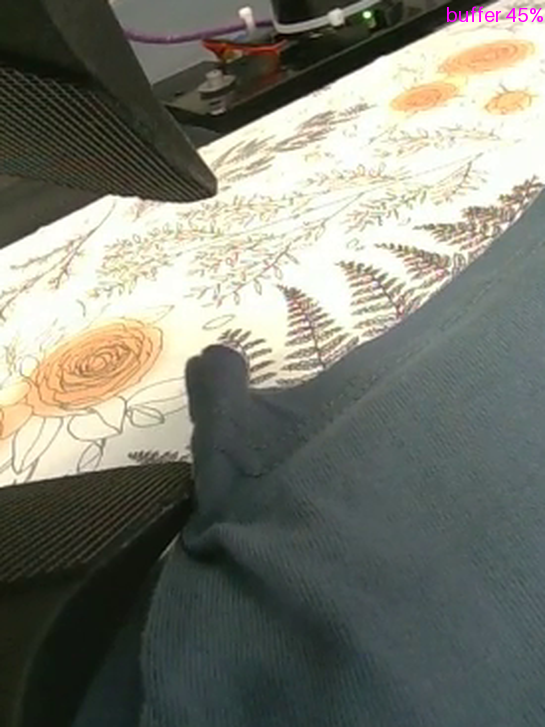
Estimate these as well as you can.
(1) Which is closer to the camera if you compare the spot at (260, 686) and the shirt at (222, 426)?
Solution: the spot at (260, 686)
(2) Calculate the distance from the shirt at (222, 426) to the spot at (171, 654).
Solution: ~1.7 inches
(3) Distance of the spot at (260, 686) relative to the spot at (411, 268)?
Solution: ~5.2 inches
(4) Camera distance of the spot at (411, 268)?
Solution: ~8.1 inches
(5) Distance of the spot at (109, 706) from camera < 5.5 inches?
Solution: yes
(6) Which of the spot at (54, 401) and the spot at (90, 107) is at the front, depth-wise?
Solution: the spot at (90, 107)
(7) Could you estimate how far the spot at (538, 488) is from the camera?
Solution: ~4.3 inches
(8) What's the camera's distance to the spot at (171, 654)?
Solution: ~3.9 inches
